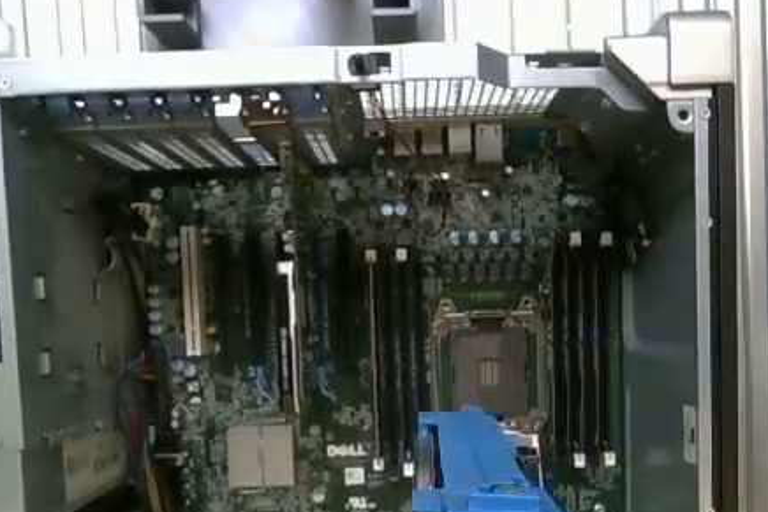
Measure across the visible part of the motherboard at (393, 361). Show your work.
Actual span ≈ 31.2 cm
Opposite edges: (163, 373), (619, 350)
Span in the image = sqrt((619 - 163)^2 + (373 - 350)^2) = 457 px
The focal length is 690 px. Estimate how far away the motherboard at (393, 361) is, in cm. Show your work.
Distance = focal length * actual span / span in the image = 690 * 31.2 / 457 = 47.1 cm
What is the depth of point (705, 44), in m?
0.316
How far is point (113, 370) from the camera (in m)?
0.428
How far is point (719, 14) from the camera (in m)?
0.319
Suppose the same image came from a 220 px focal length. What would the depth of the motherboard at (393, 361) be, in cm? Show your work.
Distance = focal length * actual span / span in the image = 220 * 31.2 / 457 = 15.0 cm
